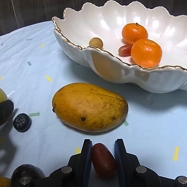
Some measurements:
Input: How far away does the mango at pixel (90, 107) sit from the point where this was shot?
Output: 11.9 centimeters.
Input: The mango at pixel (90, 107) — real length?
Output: 7.3 centimeters.
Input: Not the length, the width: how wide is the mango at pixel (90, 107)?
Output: 4.5 centimeters.
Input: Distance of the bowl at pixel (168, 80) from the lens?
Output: 10.4 centimeters.
